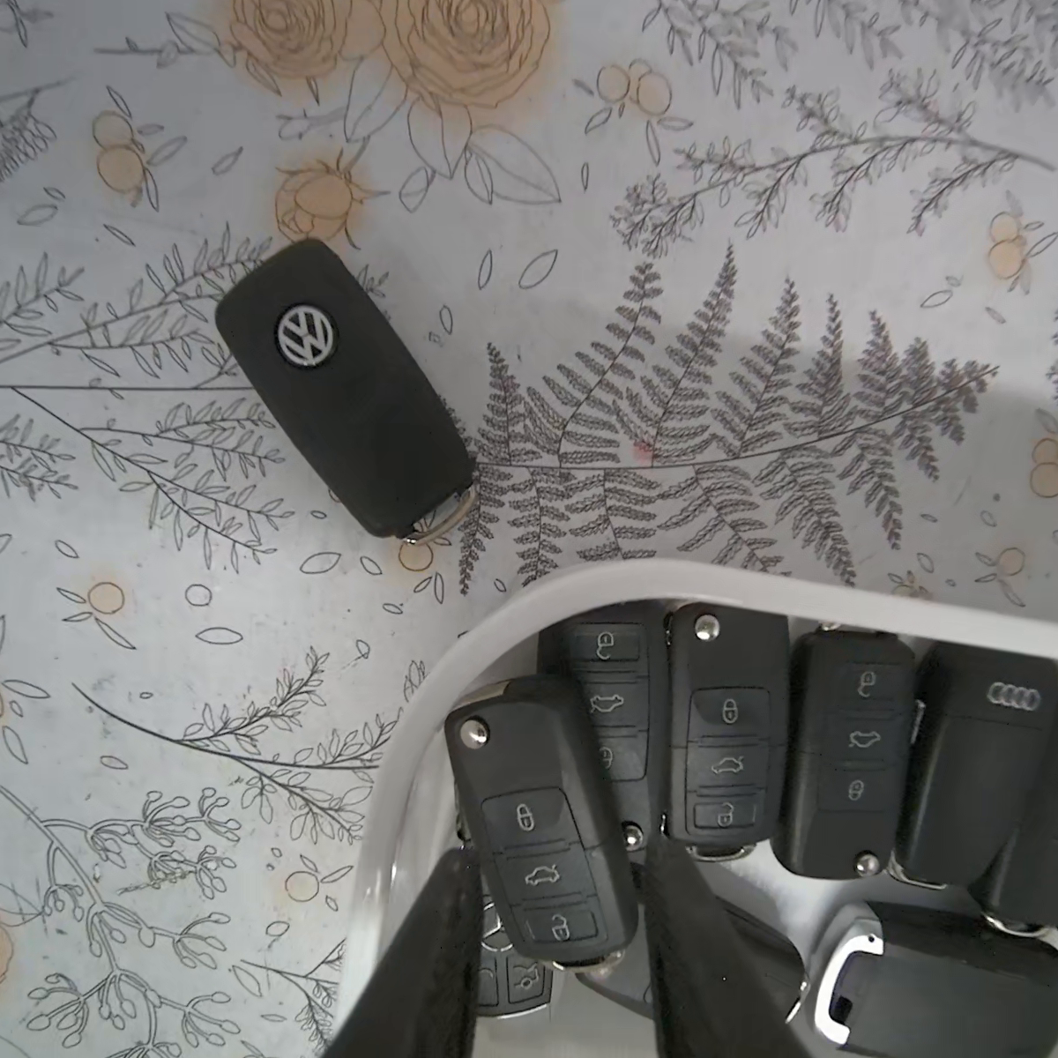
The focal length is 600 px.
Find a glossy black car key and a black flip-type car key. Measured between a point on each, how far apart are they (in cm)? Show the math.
Glossy black car key: pixel (730, 681), depth ≈ 15.1 cm
Black flip-type car key: pixel (318, 350), depth ≈ 13.4 cm
Difference in the image plane ≈ 12.3 cm
Depth difference = 15.1 - 13.4 = 1.7 cm
Total distance = sqrt(difference in the image plane^2 + depth difference^2) = sqrt(12.3^2 + 1.7^2) = 12.4 cm
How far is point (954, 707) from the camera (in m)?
0.15
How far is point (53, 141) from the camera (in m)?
0.14
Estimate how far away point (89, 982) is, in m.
0.17
